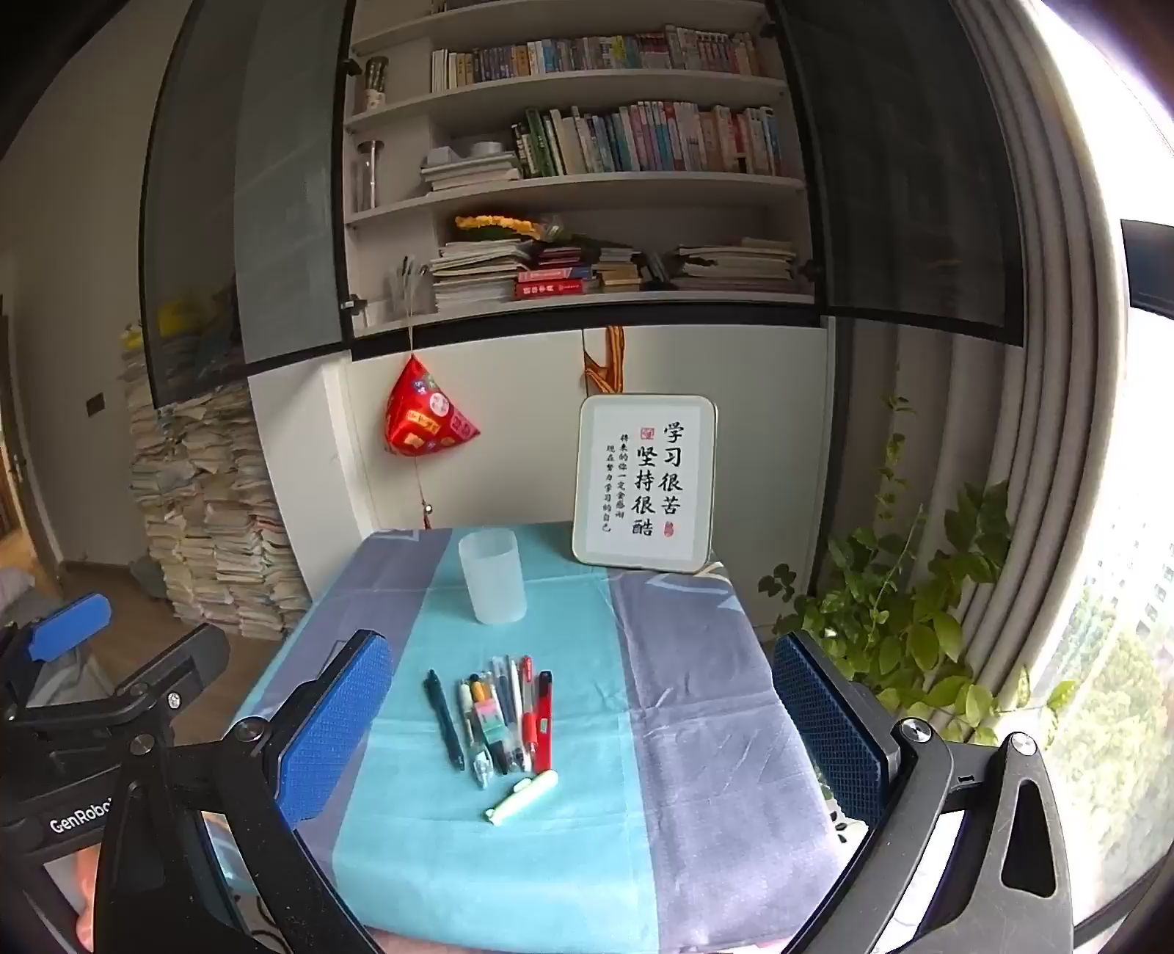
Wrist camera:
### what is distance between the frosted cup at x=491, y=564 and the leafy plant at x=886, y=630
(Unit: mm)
595

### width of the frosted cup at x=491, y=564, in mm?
66

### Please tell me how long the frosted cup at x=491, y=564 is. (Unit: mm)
115

